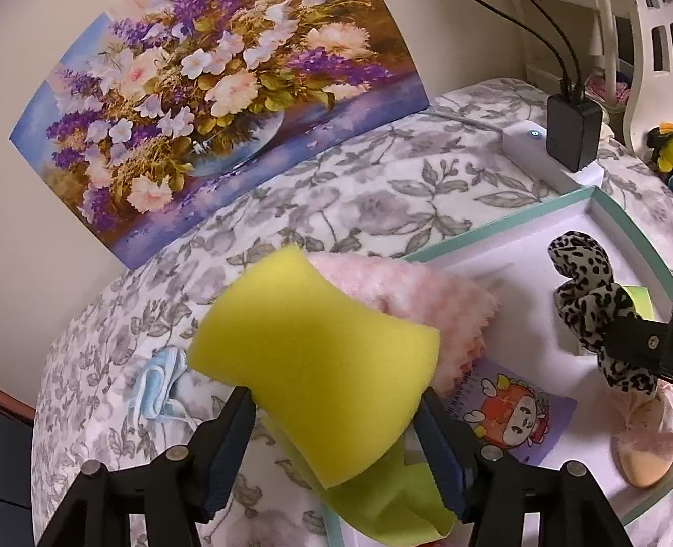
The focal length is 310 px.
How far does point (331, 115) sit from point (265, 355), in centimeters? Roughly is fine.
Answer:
39 centimeters
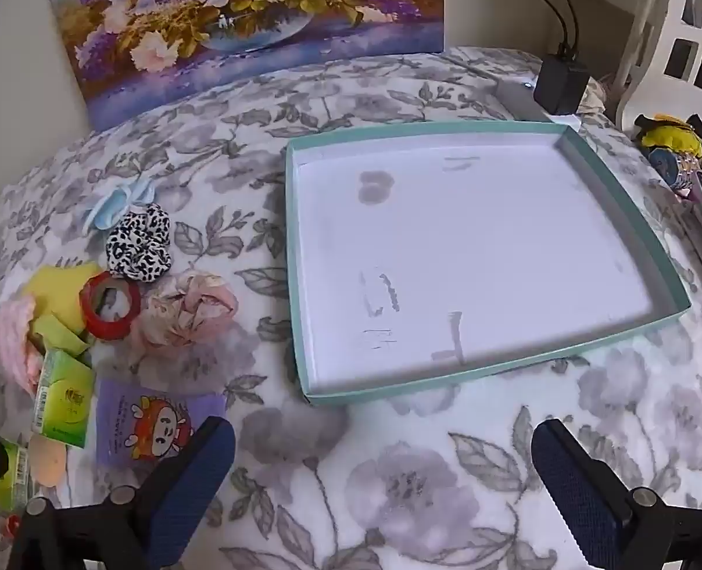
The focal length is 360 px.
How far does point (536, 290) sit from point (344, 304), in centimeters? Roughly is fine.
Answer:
14 centimeters
